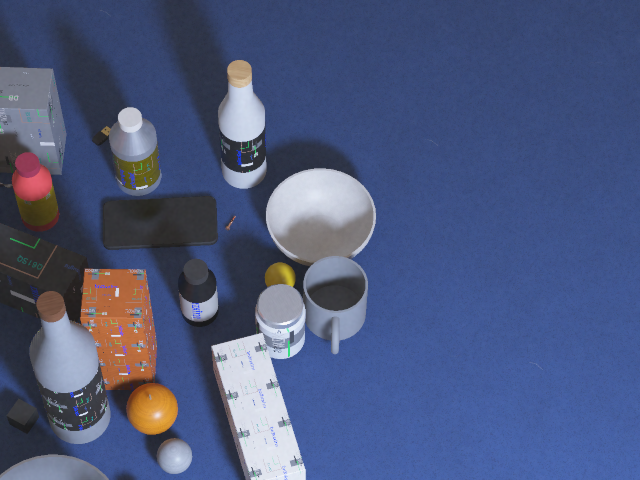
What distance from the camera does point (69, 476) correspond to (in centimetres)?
207.1

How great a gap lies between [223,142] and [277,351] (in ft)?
0.932

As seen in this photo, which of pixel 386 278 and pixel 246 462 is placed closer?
pixel 246 462

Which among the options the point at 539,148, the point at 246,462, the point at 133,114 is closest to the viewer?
the point at 246,462

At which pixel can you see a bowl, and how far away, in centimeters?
[320, 216], 229.7 centimeters

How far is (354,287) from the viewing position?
7.314 feet

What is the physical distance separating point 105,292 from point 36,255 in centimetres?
18.1

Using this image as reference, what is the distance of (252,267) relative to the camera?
2.262 m

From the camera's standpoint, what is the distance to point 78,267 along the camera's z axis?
7.060ft

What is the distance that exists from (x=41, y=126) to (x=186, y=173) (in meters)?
0.214

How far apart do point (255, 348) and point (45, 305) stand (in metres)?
0.327

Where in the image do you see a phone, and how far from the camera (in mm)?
(160, 223), 2283 mm

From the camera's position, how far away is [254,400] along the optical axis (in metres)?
2.091

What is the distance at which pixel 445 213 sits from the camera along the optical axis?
7.566ft

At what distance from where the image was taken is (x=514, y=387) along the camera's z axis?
7.157 feet

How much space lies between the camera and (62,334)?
1.931m

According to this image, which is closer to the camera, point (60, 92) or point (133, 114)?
point (133, 114)

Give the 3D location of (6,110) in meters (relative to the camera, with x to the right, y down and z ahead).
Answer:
(-0.397, -0.164, 2.197)

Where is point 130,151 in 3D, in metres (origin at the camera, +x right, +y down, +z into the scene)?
(-0.243, -0.113, 2.225)
